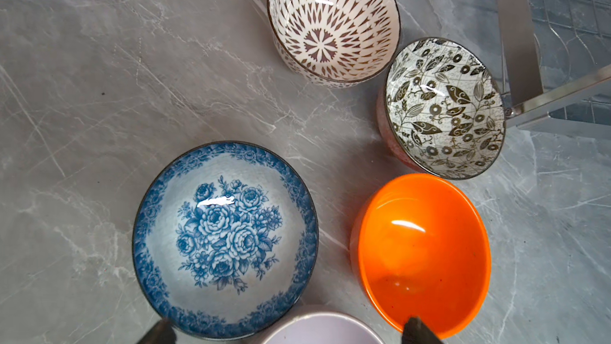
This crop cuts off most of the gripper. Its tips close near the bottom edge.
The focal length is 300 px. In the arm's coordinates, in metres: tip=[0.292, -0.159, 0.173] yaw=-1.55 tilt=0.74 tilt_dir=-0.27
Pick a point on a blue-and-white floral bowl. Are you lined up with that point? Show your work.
Blue-and-white floral bowl: pixel (227, 222)
Spot straight below the gripper: (244, 279)
Gap right in the image ~ -0.014 m
Gap up in the image ~ 0.040 m
Image right, in the arm's axes = (cos(yaw), sin(yaw)) = (cos(-1.55), sin(-1.55)) = (0.021, -1.000)
Image up, in the arm's axes = (-sin(yaw), cos(yaw)) = (1.000, 0.021)
Move = gap right * image right + gap up * image up = -0.014 * (0.021, -1.000) + 0.040 * (1.000, 0.021) = (0.040, 0.015) m
Goal = tip + move = (0.292, -0.159) + (0.040, 0.015) = (0.332, -0.144) m
Distance to move = sqrt(0.040**2 + 0.015**2) = 0.043 m
Lined up (within 0.02 m)? 0.043 >= 0.02, so no
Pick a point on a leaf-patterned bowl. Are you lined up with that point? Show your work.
Leaf-patterned bowl: pixel (439, 112)
Spot straight below the gripper: (244, 279)
Gap right in the image ~ 0.188 m
Gap up in the image ~ 0.142 m
Image right, in the arm's axes = (cos(yaw), sin(yaw)) = (cos(-1.55), sin(-1.55)) = (0.021, -1.000)
Image up, in the arm's axes = (-sin(yaw), cos(yaw)) = (1.000, 0.021)
Move = gap right * image right + gap up * image up = 0.188 * (0.021, -1.000) + 0.142 * (1.000, 0.021) = (0.146, -0.185) m
Goal = tip + move = (0.292, -0.159) + (0.146, -0.185) = (0.438, -0.344) m
Distance to move = sqrt(0.146**2 + (-0.185)**2) = 0.236 m
Lined up (within 0.02 m)? 0.236 >= 0.02, so no
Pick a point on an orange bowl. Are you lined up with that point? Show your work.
Orange bowl: pixel (421, 254)
Spot straight below the gripper: (244, 279)
Gap right in the image ~ 0.150 m
Gap up in the image ~ 0.015 m
Image right, in the arm's axes = (cos(yaw), sin(yaw)) = (cos(-1.55), sin(-1.55)) = (0.021, -1.000)
Image up, in the arm's axes = (-sin(yaw), cos(yaw)) = (1.000, 0.021)
Move = gap right * image right + gap up * image up = 0.150 * (0.021, -1.000) + 0.015 * (1.000, 0.021) = (0.018, -0.150) m
Goal = tip + move = (0.292, -0.159) + (0.018, -0.150) = (0.310, -0.309) m
Distance to move = sqrt(0.018**2 + (-0.150)**2) = 0.151 m
Lined up (within 0.02 m)? 0.151 >= 0.02, so no
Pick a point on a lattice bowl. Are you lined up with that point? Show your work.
Lattice bowl: pixel (332, 2)
Spot straight below the gripper: (244, 279)
Gap right in the image ~ 0.073 m
Gap up in the image ~ 0.231 m
Image right, in the arm's axes = (cos(yaw), sin(yaw)) = (cos(-1.55), sin(-1.55)) = (0.021, -1.000)
Image up, in the arm's axes = (-sin(yaw), cos(yaw)) = (1.000, 0.021)
Move = gap right * image right + gap up * image up = 0.073 * (0.021, -1.000) + 0.231 * (1.000, 0.021) = (0.233, -0.068) m
Goal = tip + move = (0.292, -0.159) + (0.233, -0.068) = (0.525, -0.227) m
Distance to move = sqrt(0.233**2 + (-0.068)**2) = 0.243 m
Lined up (within 0.02 m)? 0.243 >= 0.02, so no
